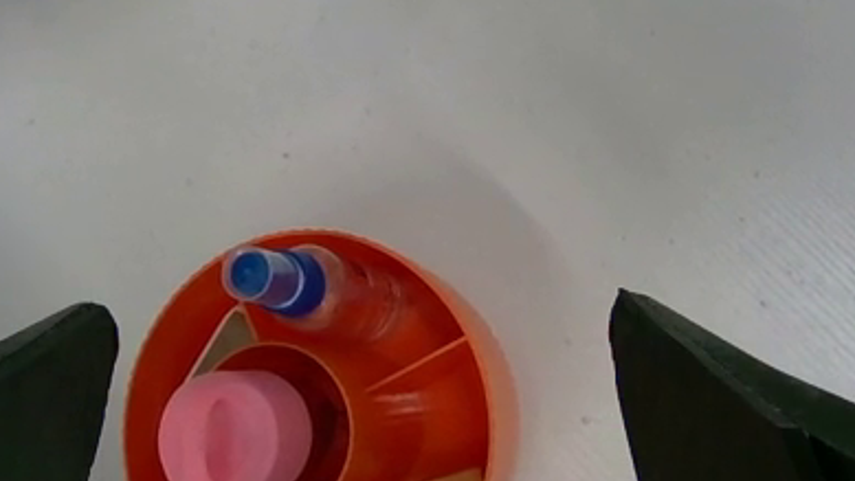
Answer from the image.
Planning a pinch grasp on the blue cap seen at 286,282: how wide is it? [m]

0.019 metres

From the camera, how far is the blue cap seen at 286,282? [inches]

11.0 inches

